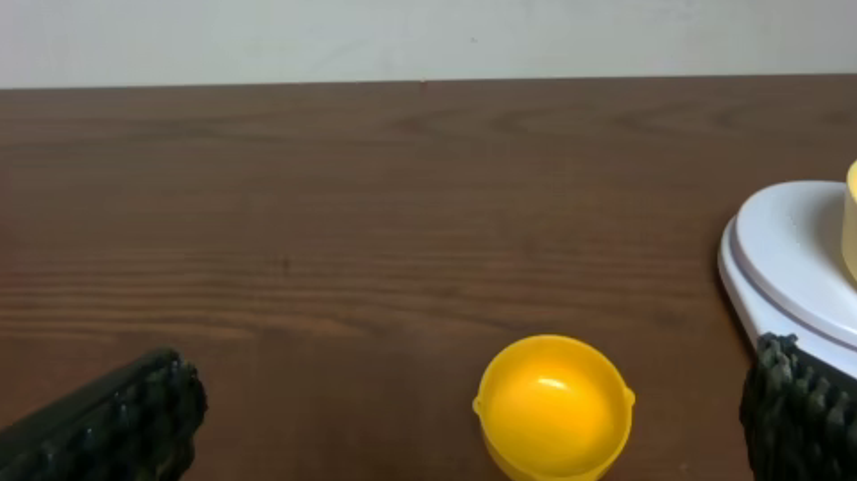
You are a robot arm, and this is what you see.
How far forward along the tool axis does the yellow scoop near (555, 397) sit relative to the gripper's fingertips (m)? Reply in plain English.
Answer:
The forward offset of the yellow scoop near (555, 397) from the gripper's fingertips along the tool axis is 0.127 meters.
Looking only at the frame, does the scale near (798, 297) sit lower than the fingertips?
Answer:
No.
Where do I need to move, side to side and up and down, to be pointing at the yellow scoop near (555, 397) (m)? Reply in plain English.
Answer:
The in-plane displacement between the gripper axis and the yellow scoop near (555, 397) amounts to 0.038 meters to the right and 0.139 meters down.
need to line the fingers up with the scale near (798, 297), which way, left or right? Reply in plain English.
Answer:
To center on the scale, the arm must translate right.
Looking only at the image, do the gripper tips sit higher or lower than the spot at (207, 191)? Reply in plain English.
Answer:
In the image, the gripper tips appear lower than the spot at (207, 191).
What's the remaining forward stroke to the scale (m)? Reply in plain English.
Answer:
In the gripper's forward direction, the gap from the tips to the scale measures 0.163 meters.
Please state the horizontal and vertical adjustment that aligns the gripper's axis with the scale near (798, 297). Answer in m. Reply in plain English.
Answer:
To center the scale near (798, 297) on the tool axis, the gripper moves 0.163 meters to the right and 0.110 meters down.
